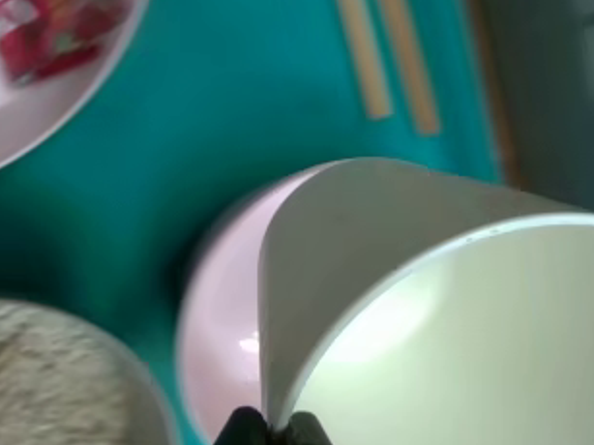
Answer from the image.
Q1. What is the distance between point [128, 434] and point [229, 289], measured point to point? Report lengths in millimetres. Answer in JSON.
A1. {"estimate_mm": 68}

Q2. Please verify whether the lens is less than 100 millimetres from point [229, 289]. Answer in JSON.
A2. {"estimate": false}

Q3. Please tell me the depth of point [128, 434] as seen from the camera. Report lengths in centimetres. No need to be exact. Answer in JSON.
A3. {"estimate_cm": 23}

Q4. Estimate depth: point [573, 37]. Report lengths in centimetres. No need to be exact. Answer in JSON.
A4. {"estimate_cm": 23}

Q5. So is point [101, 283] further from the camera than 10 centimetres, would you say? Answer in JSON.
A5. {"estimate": true}

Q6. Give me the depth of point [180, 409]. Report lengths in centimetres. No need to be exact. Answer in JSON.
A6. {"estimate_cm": 25}

